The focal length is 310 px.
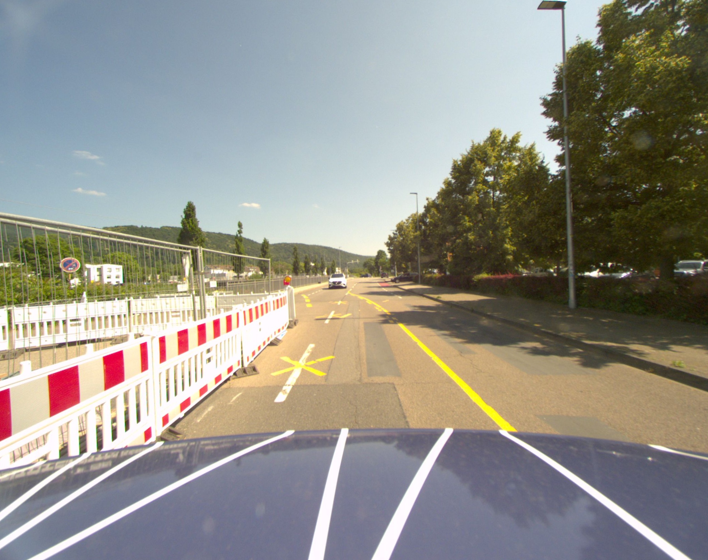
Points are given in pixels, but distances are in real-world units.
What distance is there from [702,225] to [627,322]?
2.76 meters

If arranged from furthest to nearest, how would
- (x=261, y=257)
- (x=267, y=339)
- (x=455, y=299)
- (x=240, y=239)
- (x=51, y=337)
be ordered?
1. (x=261, y=257)
2. (x=240, y=239)
3. (x=455, y=299)
4. (x=51, y=337)
5. (x=267, y=339)

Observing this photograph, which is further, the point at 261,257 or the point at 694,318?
the point at 261,257

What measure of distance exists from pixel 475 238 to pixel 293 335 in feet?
51.4

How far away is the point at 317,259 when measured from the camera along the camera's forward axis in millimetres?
60518

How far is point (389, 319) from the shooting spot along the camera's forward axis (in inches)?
429

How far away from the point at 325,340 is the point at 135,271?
17.0 ft

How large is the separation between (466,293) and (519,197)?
7486 millimetres

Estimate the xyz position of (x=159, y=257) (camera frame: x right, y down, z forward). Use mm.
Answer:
(-2330, -265, 3605)

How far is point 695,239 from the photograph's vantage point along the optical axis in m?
6.97

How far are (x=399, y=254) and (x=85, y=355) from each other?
4534cm

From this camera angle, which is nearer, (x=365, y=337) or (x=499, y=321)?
(x=365, y=337)

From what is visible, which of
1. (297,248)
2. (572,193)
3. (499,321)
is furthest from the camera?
(297,248)

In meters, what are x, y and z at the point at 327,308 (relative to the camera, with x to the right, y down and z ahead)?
(-1.30, 1.37, 14.92)

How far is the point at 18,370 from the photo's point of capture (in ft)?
19.6

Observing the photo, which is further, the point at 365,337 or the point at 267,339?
the point at 365,337

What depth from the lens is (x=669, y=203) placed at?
27.7ft

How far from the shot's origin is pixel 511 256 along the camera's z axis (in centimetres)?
1934

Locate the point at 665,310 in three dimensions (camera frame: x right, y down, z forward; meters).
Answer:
(7.67, 0.76, 7.85)

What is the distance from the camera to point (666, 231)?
25.5 feet

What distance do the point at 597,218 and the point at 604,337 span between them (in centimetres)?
478

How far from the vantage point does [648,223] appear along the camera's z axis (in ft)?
24.5

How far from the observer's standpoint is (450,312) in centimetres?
1255
